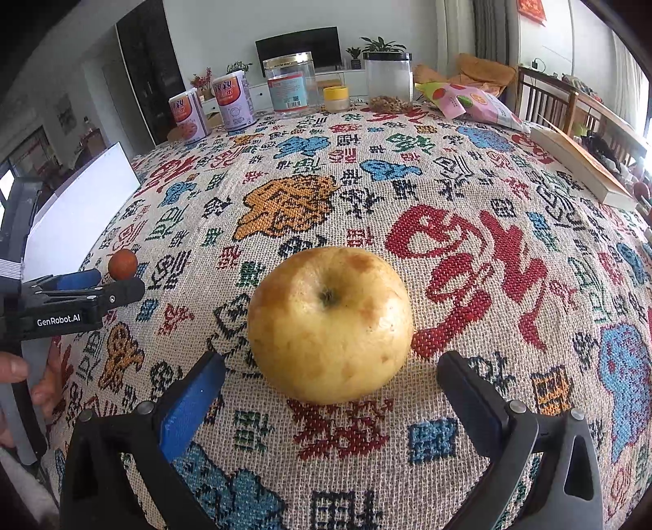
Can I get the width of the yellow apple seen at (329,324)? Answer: Something like 6.2 centimetres.
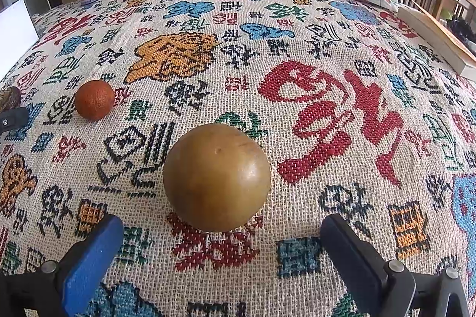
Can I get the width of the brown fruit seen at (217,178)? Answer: Something like 4.5 centimetres.
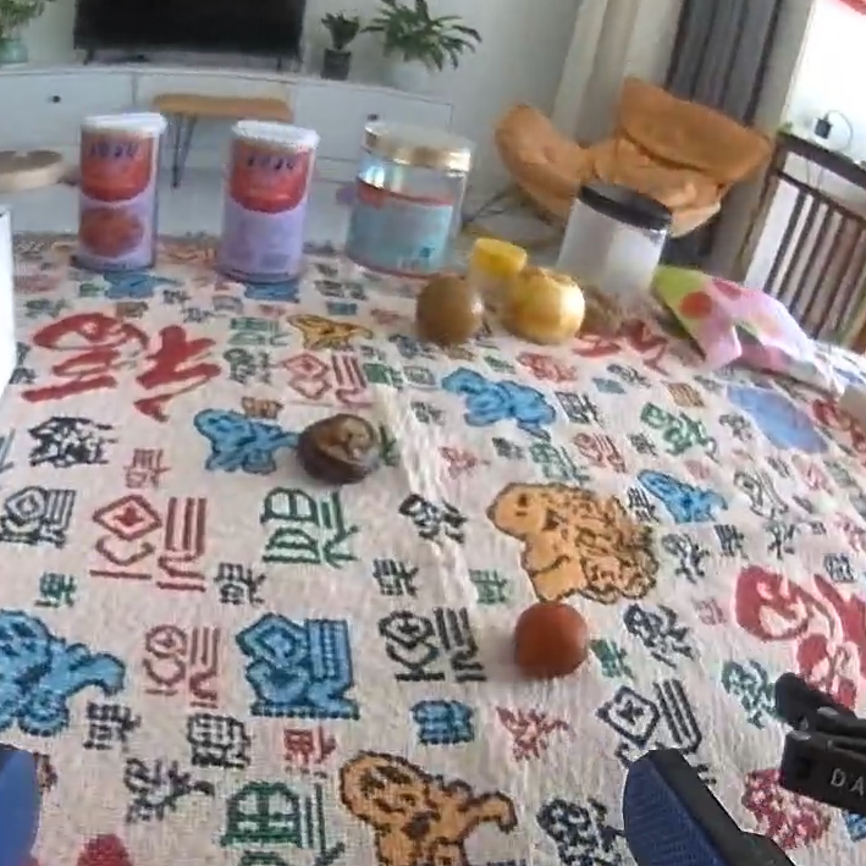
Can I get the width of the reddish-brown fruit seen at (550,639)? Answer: Something like 3.1 centimetres.
